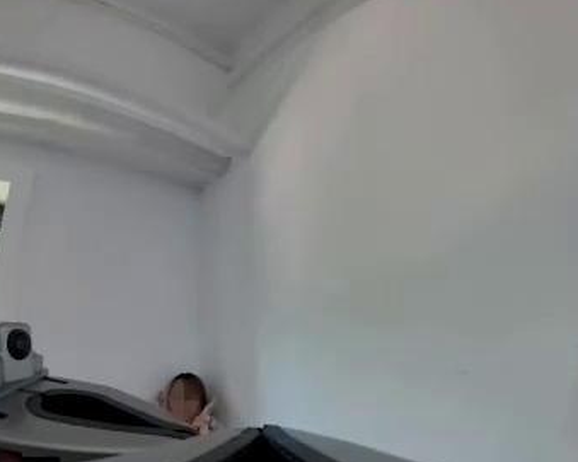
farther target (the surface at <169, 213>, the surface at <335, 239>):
surface at <169, 213>
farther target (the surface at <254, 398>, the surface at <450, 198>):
surface at <254, 398>
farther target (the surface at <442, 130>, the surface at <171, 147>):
surface at <171, 147>
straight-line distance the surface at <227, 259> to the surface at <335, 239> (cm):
63
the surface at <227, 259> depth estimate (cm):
129
